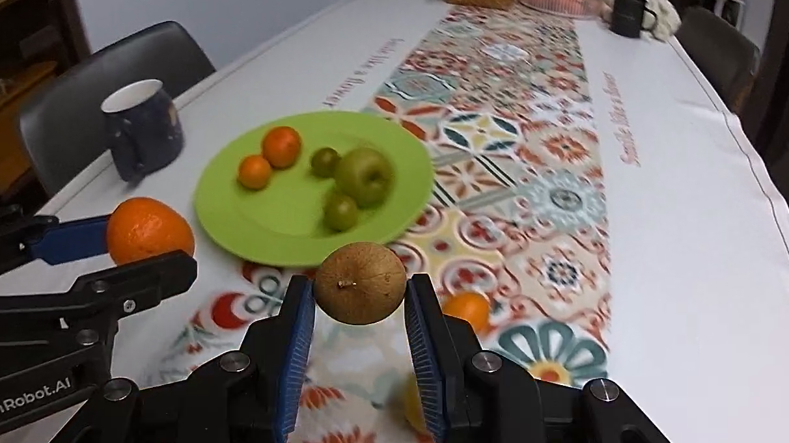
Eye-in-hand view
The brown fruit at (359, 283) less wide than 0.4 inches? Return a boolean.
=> false
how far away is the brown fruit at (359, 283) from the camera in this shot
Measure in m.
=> Its depth is about 0.107 metres.
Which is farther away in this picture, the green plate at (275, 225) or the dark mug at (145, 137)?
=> Looks like the dark mug.
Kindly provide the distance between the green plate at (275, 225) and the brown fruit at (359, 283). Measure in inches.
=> I'd say 9.4 inches.
